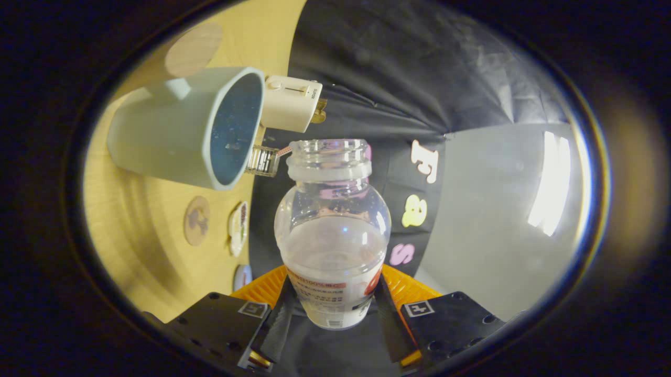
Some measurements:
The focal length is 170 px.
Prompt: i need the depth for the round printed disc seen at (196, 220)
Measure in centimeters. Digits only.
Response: 16.8

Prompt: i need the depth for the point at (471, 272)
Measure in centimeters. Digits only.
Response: 93.8

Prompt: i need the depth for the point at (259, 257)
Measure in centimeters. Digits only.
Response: 72.3

